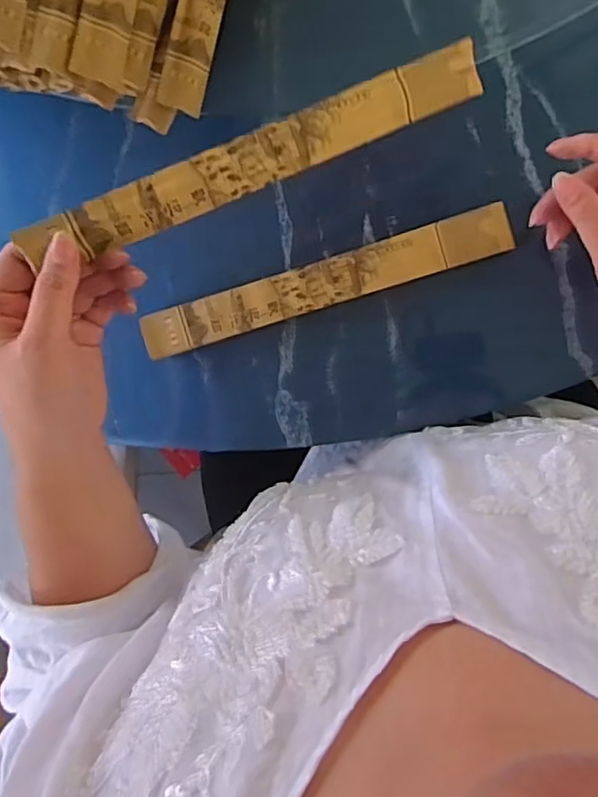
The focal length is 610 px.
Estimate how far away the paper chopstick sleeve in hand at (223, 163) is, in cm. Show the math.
Opposite edges: (24, 261), (475, 65)
Real size ≈ 26.3 cm
Size in the image = sqrt((475 - 24)^2 + (261 - 65)^2) = 492 px
Distance from the camera = focal length * real size / size in the image = 610 * 26.3 / 492 = 32.6 cm
